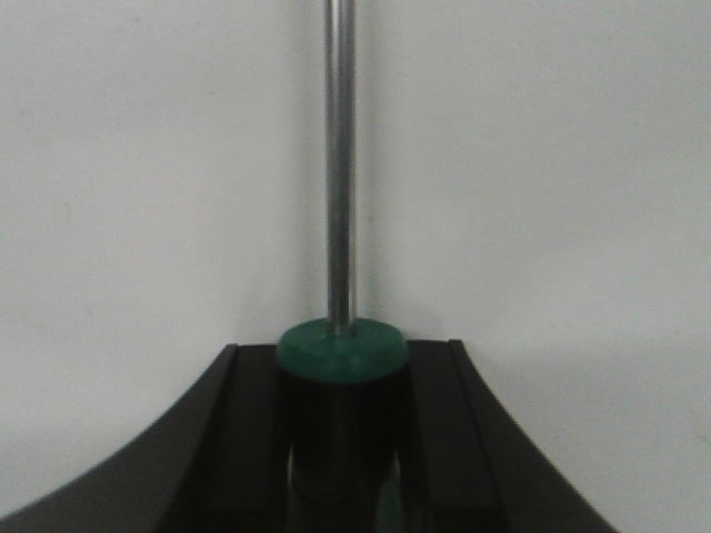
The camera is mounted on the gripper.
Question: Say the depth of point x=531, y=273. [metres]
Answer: 0.128

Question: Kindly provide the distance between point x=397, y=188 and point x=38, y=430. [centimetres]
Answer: 10.7

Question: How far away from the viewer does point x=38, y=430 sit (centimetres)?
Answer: 13.8

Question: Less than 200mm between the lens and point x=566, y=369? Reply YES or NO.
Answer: YES

